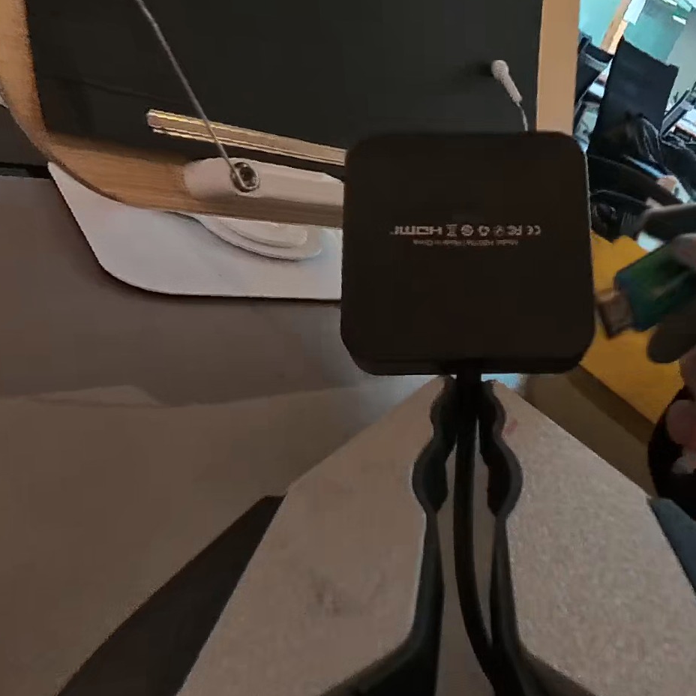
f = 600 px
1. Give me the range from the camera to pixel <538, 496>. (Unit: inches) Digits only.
3.5
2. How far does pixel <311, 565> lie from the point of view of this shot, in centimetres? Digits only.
8.2
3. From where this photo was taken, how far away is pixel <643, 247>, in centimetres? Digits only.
41.2
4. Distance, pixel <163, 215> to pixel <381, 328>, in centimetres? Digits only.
32.8
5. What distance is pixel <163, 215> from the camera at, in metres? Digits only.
0.437
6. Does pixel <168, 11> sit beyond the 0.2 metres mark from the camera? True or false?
true
